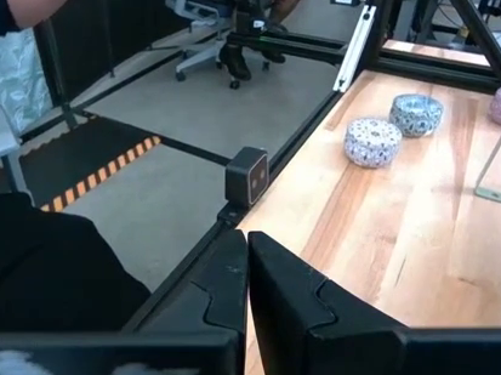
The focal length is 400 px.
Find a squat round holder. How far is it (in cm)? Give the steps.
Position in the image: (373, 137)
Endpoints: (346, 137), (398, 149)
Apparent span = √((398 − 346)² + (149 − 137)²) = 53 px
Actual span ≈ 5.9 cm
Depth = focal length × actual span / apparent span = 400 × 5.9 / 53 = 44.5 cm
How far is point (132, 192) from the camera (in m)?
1.729
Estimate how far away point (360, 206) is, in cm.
41.3
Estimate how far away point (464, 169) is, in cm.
46.4
